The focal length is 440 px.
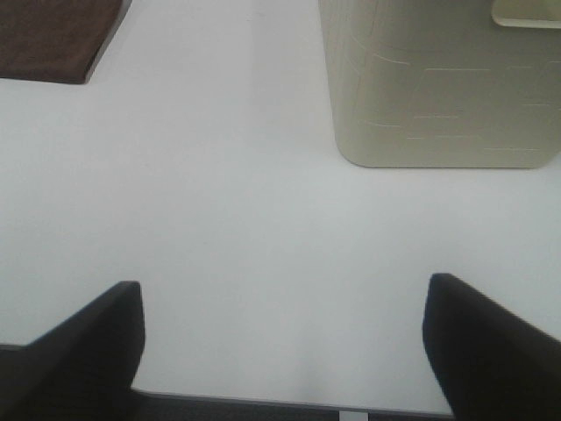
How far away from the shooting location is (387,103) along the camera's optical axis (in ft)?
1.13

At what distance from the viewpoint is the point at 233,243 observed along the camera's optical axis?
1.231 ft

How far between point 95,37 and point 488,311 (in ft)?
1.73

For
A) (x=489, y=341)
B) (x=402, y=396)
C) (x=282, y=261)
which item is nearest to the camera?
(x=489, y=341)

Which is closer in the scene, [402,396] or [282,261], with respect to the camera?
[402,396]

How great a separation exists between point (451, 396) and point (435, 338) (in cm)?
1.4

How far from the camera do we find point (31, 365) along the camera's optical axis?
0.255ft

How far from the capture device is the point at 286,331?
1.099 ft

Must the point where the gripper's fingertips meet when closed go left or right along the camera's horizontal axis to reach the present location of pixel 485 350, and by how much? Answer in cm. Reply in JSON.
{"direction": "right", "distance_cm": 4.2}

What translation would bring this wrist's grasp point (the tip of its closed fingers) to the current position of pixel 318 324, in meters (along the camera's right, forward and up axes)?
(0.029, 0.218, -0.069)

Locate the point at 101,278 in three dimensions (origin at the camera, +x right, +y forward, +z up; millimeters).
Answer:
(-143, 353, -66)

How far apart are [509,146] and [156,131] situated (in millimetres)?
333

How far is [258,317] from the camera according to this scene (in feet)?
1.11

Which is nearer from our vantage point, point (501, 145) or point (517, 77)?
point (517, 77)

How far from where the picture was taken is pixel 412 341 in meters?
0.34

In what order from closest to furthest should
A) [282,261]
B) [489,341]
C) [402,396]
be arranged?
1. [489,341]
2. [402,396]
3. [282,261]

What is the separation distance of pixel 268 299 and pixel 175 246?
92 millimetres

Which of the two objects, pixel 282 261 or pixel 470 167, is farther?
pixel 470 167

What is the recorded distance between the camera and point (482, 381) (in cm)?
9.2

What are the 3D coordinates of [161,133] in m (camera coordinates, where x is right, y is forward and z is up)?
(-0.120, 0.442, 0.062)

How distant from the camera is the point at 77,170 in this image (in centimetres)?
41.1

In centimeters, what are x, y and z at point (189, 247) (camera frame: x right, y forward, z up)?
(-7.7, 37.1, -4.4)

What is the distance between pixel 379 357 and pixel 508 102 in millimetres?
217

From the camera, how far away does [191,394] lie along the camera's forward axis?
30.8 centimetres

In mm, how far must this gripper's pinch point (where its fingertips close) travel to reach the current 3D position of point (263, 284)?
239

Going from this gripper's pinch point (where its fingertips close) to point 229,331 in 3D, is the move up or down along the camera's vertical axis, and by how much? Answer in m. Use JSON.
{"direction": "down", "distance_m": 0.072}

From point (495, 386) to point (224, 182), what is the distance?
34.0 centimetres
